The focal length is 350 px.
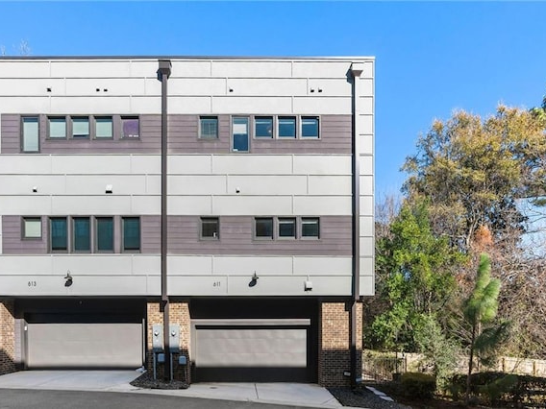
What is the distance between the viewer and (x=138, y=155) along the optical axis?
10.7m

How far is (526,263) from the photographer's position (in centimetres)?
1421

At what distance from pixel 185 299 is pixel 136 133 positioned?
5322 millimetres

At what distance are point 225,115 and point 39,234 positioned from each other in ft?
22.1

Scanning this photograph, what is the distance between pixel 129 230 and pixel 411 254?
445 inches

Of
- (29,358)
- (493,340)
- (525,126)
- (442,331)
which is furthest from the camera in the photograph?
(525,126)

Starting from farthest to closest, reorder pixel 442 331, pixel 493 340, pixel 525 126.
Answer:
pixel 525 126 → pixel 442 331 → pixel 493 340

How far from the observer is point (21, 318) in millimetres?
11213

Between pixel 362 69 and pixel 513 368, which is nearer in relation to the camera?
pixel 362 69

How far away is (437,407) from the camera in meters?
9.49

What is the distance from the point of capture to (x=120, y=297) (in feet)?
34.8

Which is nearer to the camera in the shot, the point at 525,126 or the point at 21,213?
the point at 21,213

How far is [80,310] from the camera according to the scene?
1140cm

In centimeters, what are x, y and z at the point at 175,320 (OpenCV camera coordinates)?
(-296, 351, 1065)

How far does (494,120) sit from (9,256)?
85.7 ft

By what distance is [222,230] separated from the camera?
35.3 ft

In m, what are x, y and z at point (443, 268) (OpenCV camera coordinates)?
(7.83, 2.93, 16.37)

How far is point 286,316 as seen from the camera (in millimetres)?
11410

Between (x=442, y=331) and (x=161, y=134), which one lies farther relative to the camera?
(x=442, y=331)

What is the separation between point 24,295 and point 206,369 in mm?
5961

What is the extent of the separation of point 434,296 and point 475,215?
920 centimetres

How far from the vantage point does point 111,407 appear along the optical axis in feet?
25.8

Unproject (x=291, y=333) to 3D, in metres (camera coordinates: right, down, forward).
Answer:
(0.60, 4.17, 11.41)
